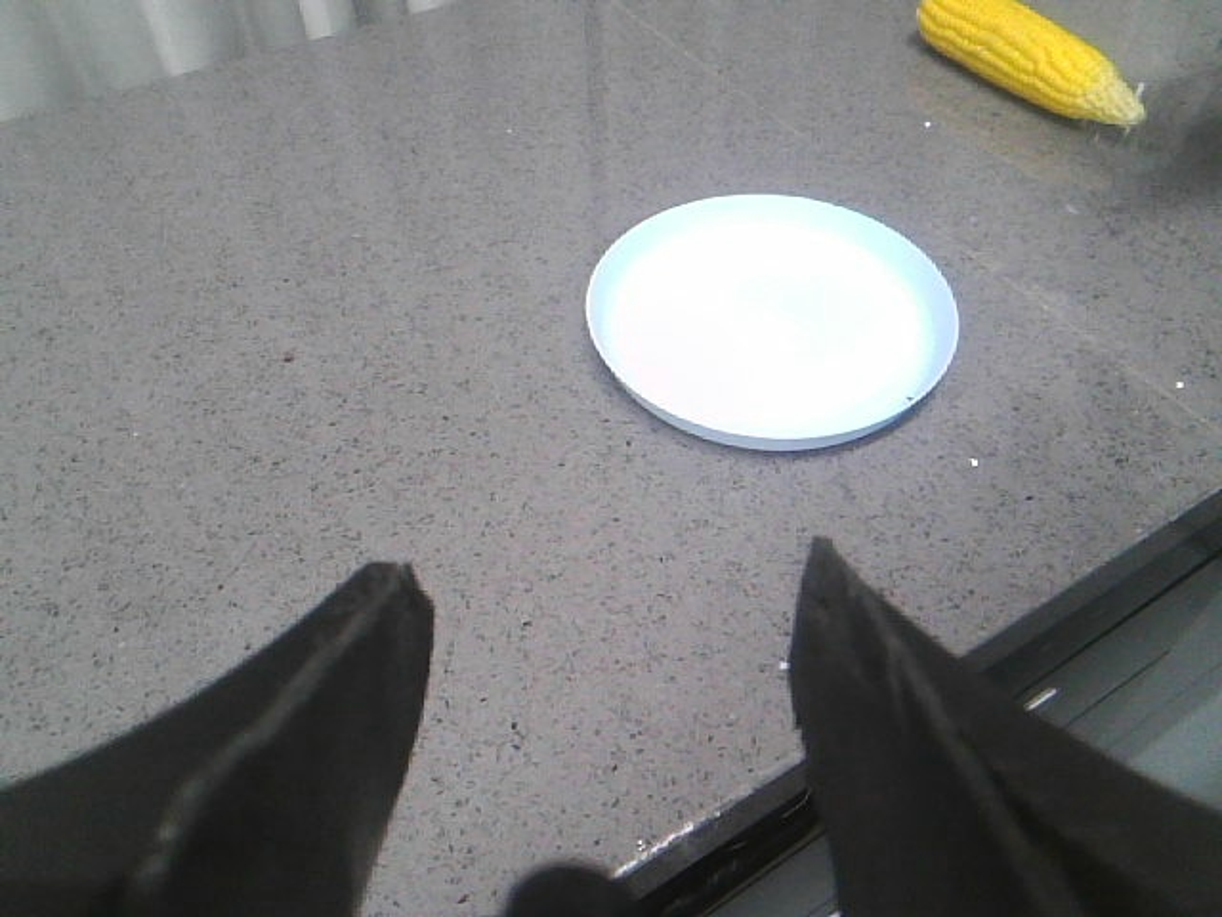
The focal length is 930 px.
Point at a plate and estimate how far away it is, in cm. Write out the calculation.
Pixel: (774, 323)
Edges: (589, 322), (957, 322)
Size in pixels = 957 - 589 = 368 px
Physical size ~ 17.9 cm
Depth = focal length * physical size / size in pixels = 930 * 17.9 / 368 = 45.2 cm
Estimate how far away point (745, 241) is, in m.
0.52
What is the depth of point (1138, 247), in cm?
51.5
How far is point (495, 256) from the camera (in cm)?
52.8
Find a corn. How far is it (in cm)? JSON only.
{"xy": [999, 39], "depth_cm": 62.3}
